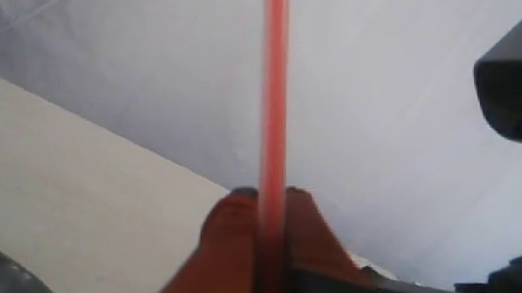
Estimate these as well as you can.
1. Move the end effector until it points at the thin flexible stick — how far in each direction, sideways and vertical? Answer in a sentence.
Relative to where the gripper currently aims, the thin flexible stick lies 0.1cm to the left and 1.0cm up.
